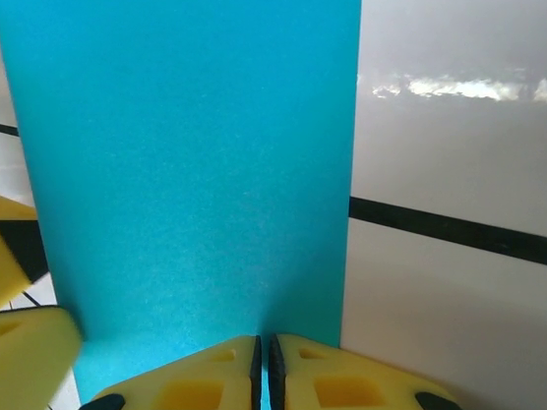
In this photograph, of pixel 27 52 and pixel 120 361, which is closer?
pixel 27 52

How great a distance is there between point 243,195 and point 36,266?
10.4cm

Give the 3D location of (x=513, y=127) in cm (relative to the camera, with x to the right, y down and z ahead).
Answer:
(3.1, -1.0, 5.2)

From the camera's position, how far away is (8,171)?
0.600 feet

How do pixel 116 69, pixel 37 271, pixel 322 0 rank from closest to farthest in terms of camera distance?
pixel 322 0 < pixel 116 69 < pixel 37 271

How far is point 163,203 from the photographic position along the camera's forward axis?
0.289 ft

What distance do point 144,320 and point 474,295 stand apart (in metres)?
0.082

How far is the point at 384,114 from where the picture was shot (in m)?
0.062

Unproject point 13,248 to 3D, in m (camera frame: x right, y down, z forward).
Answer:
(-0.091, 0.015, 0.131)

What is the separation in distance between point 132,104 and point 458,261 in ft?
0.229

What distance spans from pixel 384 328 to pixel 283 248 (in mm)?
24

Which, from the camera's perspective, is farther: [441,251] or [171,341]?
[171,341]

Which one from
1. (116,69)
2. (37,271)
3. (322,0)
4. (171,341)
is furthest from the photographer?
(37,271)

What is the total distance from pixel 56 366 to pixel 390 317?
8.1 centimetres

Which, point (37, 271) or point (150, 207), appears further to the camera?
point (37, 271)

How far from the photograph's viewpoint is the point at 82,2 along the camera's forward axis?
3.07 inches

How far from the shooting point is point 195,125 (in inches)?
3.04

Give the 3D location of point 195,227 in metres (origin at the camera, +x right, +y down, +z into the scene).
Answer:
(-0.018, 0.005, 0.086)

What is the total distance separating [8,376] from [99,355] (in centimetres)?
3.6

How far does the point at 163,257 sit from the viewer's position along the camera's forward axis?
0.308ft

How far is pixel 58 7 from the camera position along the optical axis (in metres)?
0.080

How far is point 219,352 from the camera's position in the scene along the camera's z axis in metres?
0.078

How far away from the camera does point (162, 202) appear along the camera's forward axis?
0.289 feet
